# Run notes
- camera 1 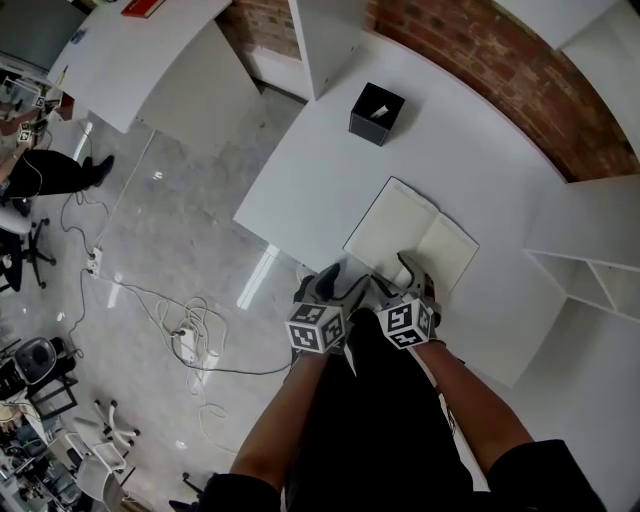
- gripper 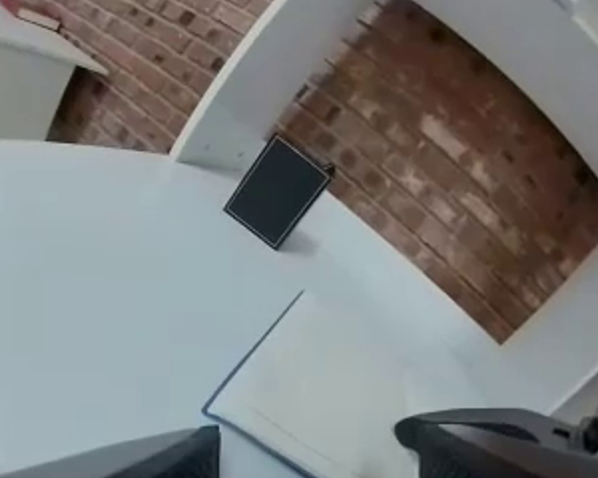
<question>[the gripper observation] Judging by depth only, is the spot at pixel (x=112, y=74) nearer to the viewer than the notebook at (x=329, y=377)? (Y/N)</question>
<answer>N</answer>
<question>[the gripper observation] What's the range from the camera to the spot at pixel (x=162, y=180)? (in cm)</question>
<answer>As far as I can tell, the spot at pixel (x=162, y=180) is 34.4 cm from the camera.</answer>
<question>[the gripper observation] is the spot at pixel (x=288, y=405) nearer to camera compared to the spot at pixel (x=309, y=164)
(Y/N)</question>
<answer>Y</answer>
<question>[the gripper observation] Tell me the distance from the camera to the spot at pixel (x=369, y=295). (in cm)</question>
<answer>As far as I can tell, the spot at pixel (x=369, y=295) is 48.5 cm from the camera.</answer>
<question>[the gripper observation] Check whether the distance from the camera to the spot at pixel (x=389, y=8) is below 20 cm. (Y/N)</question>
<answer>N</answer>
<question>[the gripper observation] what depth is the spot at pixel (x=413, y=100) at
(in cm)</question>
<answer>The camera sees the spot at pixel (x=413, y=100) at a depth of 60.9 cm.</answer>
